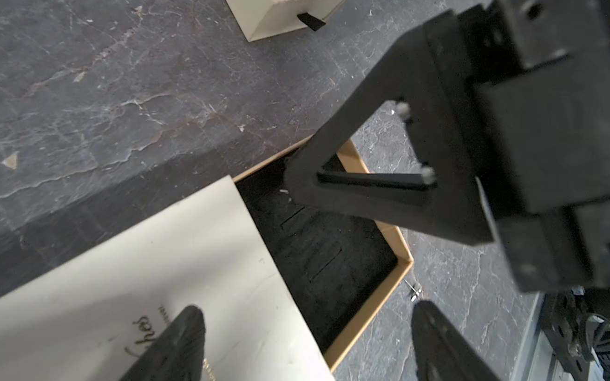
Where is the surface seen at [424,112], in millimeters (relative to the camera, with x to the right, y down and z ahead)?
(38, -24, 98)

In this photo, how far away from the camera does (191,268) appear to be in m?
0.117

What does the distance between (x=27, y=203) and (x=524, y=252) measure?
16.5cm

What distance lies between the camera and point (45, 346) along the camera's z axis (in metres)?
0.089

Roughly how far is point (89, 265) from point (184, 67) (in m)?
0.107

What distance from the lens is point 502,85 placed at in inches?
2.52

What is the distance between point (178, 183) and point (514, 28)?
0.142 meters

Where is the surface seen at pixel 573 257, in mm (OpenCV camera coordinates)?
(63, 14, 76)

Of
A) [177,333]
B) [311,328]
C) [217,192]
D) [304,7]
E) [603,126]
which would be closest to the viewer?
[603,126]

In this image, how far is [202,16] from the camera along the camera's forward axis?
176 millimetres

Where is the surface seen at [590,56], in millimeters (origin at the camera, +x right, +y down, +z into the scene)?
(55, -24, 57)

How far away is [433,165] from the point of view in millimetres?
102

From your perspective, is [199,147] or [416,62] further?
[199,147]

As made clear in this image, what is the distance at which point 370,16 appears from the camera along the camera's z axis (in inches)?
10.76

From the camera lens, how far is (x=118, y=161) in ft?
0.456

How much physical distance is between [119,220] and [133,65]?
7.2 cm

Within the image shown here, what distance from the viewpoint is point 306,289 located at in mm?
158

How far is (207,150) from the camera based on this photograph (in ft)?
0.535

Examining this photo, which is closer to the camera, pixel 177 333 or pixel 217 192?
pixel 177 333

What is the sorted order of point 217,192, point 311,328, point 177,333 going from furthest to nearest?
point 311,328 → point 217,192 → point 177,333

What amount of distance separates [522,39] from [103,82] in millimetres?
162

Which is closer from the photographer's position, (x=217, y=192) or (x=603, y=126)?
(x=603, y=126)

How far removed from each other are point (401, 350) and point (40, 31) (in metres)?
0.250
